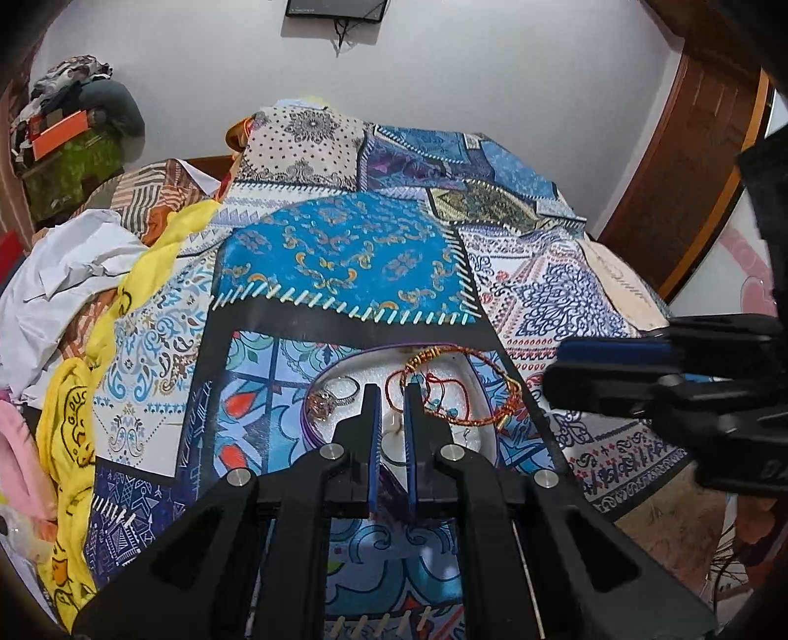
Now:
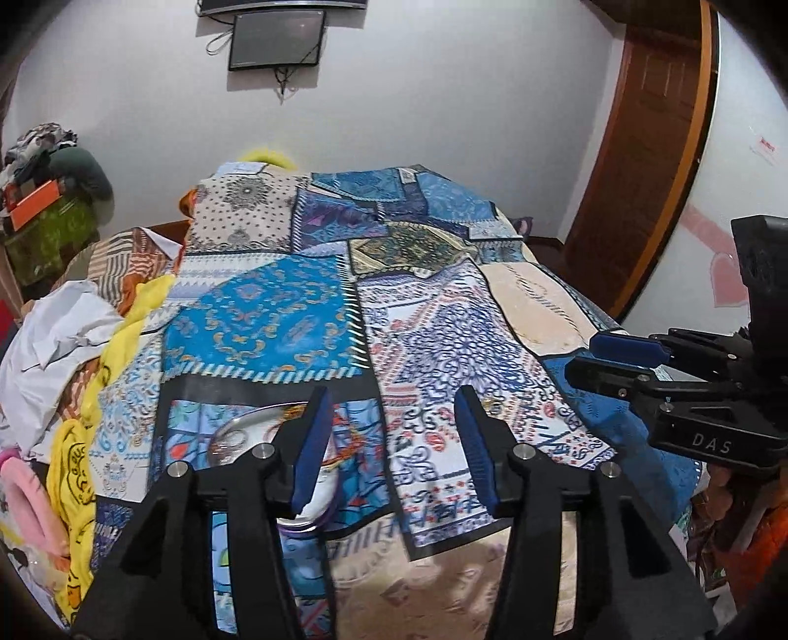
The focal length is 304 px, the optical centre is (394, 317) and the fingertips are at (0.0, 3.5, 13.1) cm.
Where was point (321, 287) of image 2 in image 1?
[414, 225]
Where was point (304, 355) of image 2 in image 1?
[408, 293]
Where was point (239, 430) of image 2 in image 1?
[345, 376]
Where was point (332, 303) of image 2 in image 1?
[432, 242]
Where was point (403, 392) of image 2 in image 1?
[535, 345]
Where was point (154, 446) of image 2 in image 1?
[195, 395]
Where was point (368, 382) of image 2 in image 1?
[486, 332]
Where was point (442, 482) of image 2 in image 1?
[597, 444]
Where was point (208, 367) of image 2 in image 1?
[288, 292]
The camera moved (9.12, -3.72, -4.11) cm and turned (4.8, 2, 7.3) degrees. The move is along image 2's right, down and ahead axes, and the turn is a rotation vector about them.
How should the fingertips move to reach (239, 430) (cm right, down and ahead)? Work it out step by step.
Match in image 1: (345, 376)
Lens distortion: too large to triangulate
Depth by eye ≈ 19.3 cm
Right of the camera ≈ -11.6 cm
Down from the camera ≈ 8.4 cm
Offset = (right, down, depth) − fingertips = (-11.6, 8.4, 19.3) − (0.0, 3.5, 13.1) = (-11.6, 4.9, 6.2) cm
Between the fingers? no
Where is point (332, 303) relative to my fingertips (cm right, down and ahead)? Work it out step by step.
Match in image 1: (432, 242)
Lens distortion: small
Without the rotation = (432, 242) rotated by (-4.8, -2, -7.3) degrees = (413, 265)
Shift in x = 413 − 332 = 81 px
Pixels from centre = 413 − 394 = 19 px
Depth = (focal length × move right − pixels from centre × move ahead) ÷ shift = (304 × 9.12 − 19 × (-4.11)) ÷ 81 = (2772.48 − (-78.09)) ÷ 81 = 2850.57 ÷ 81 = 35.2 cm
Right of the camera = (x − centre x) × depth ÷ focal length = (332 − 394) × 35.2 ÷ 304 = -7.2 cm
Down from the camera = (y − centre y) × depth ÷ focal length = (303 − 317) × 35.2 ÷ 304 = -1.6 cm
Offset = (right, down, depth) − fingertips = (-7.2, -1.6, 35.2) − (0.0, 3.5, 13.1) = (-7.2, -5.1, 22.1) cm
Between the fingers? no
